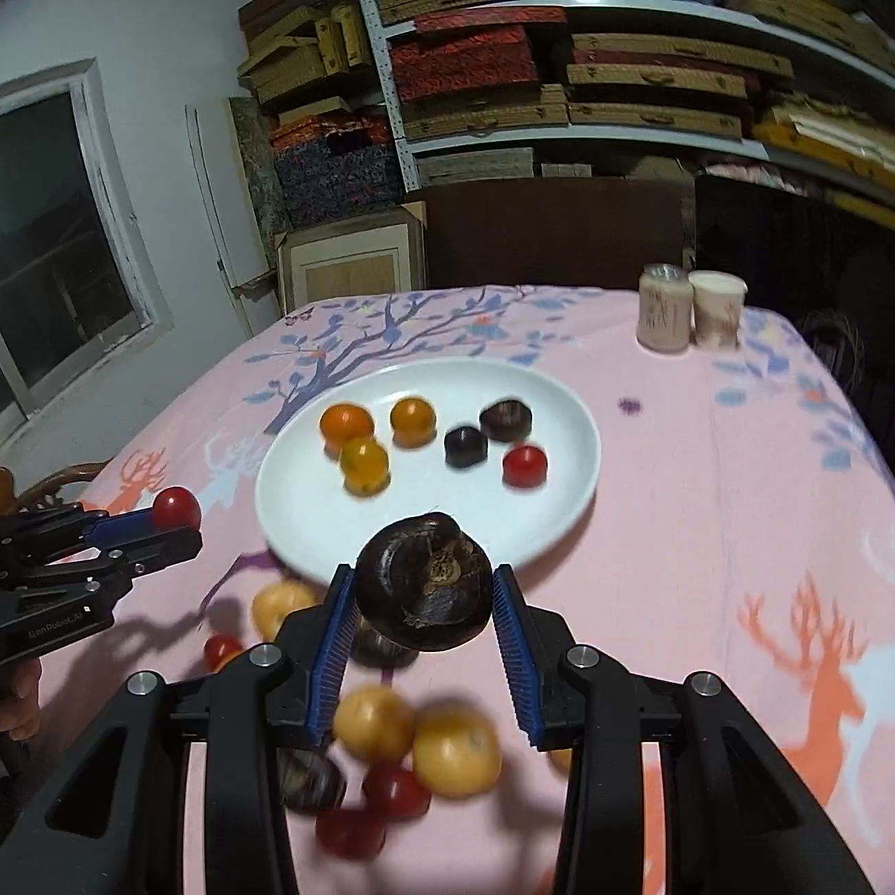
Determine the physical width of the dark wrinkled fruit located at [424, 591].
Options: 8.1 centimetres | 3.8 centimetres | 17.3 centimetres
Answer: 3.8 centimetres
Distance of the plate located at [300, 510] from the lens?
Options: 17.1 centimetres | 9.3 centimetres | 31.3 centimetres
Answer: 31.3 centimetres
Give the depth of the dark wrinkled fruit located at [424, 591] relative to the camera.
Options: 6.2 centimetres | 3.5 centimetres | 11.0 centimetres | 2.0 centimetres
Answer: 11.0 centimetres
